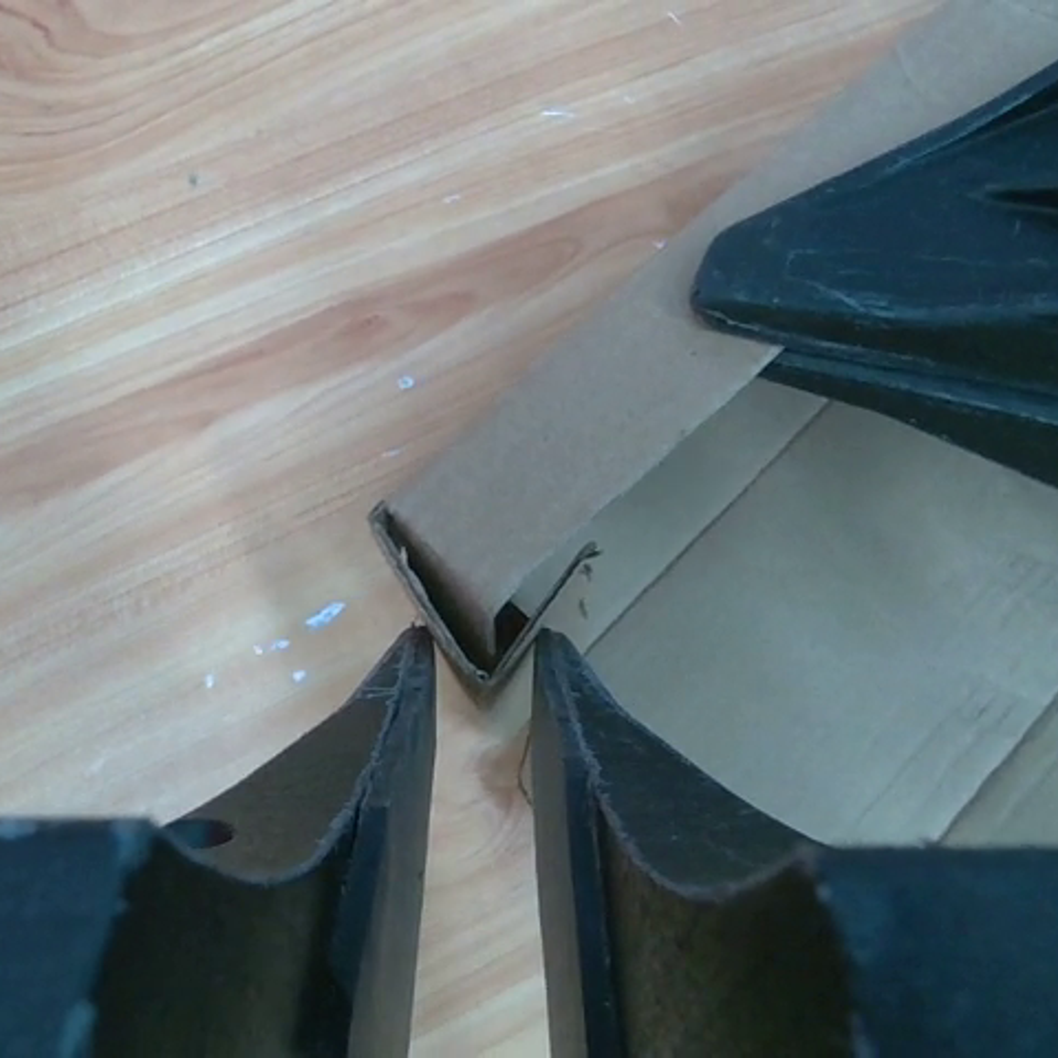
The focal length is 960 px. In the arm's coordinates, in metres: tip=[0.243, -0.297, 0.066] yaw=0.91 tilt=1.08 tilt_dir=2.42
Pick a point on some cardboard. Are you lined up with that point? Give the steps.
Cardboard: at (860, 611)
Where the gripper would land, going straight down: (482, 649)
Gap right in the image: about 0.092 m
Gap up in the image: about 0.014 m
Image right, in the arm's axes = (cos(yaw), sin(yaw)) = (cos(0.91), sin(0.91)) = (0.614, 0.790)
Image up, in the arm's axes = (-sin(yaw), cos(yaw)) = (-0.790, 0.614)
Move = gap right * image right + gap up * image up = 0.092 * (0.614, 0.790) + 0.014 * (-0.790, 0.614) = (0.045, 0.081) m
Goal = tip + move = (0.243, -0.297) + (0.045, 0.081) = (0.288, -0.216) m
Length of the move = sqrt(0.045^2 + 0.081^2) = 0.093 m
Lined up (within 0.02 m)? 0.093 >= 0.02, so no
